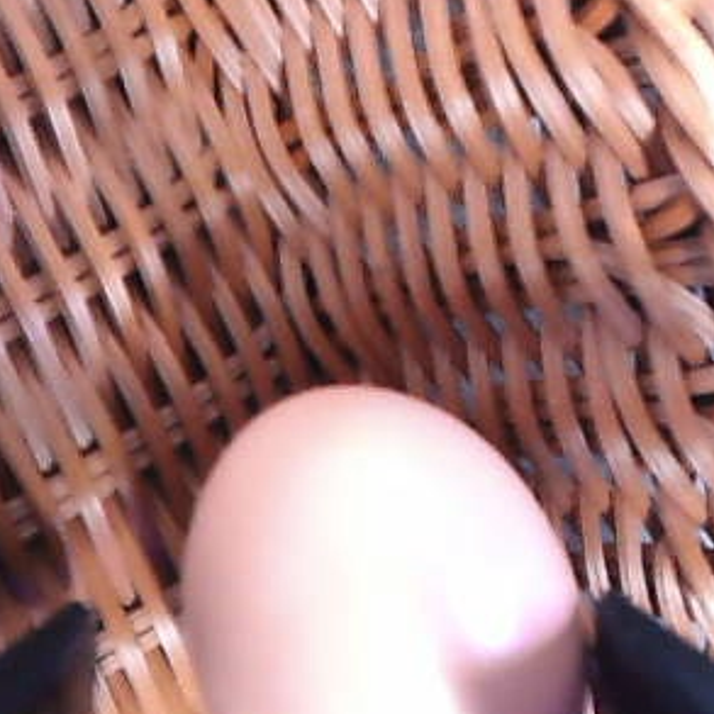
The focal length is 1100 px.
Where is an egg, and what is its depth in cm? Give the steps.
Position in the image: (378, 629)
Opposite edges: (205, 706), (570, 569)
Size in the image = √((570 - 205)² + (706 - 569)²) = 390 px
Physical size ≈ 4.3 cm
Depth = focal length · physical size / size in the image = 1100 · 4.3 / 390 = 12.1 cm
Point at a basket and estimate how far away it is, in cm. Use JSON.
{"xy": [525, 142], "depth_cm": 11.7}
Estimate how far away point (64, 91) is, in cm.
13.1
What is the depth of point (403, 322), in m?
0.136
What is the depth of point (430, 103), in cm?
12.2
